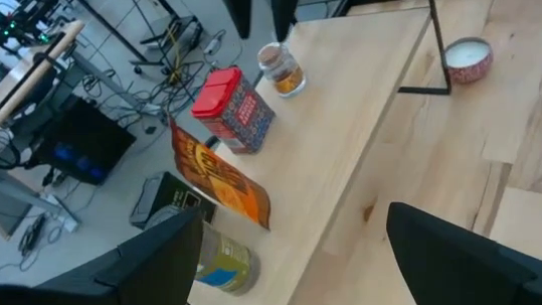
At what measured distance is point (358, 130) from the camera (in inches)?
12.93

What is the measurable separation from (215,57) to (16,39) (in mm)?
1318

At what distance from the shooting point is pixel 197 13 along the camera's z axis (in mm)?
3138

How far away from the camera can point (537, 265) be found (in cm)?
6.6

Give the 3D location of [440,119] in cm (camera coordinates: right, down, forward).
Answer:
(23.5, -4.6, 45.3)

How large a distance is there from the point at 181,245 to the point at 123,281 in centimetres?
2.7

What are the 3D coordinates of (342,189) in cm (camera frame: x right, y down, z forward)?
(6.6, 3.4, 30.0)

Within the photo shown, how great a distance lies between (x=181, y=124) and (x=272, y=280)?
2.056 meters

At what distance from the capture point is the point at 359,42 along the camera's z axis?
1.314 feet

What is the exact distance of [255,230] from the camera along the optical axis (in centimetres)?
32.5

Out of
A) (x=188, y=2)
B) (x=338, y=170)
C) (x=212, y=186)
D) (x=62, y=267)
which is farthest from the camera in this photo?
(x=188, y=2)

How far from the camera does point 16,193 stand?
7.218ft

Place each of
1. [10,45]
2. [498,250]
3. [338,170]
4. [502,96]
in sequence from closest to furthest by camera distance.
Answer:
[498,250], [338,170], [502,96], [10,45]

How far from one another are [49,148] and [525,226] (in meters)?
2.469

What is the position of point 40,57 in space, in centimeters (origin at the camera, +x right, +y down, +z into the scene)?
(-134.2, -55.0, 188.8)

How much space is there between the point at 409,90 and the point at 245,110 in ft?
0.933

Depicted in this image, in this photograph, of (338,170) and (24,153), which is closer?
(338,170)

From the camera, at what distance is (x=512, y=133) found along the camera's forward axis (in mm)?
394

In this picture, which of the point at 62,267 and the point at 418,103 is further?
the point at 62,267

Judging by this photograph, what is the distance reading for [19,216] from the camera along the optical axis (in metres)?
2.876

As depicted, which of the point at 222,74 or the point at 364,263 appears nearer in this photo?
the point at 222,74

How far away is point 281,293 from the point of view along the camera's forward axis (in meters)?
0.273

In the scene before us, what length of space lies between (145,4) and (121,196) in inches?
75.66
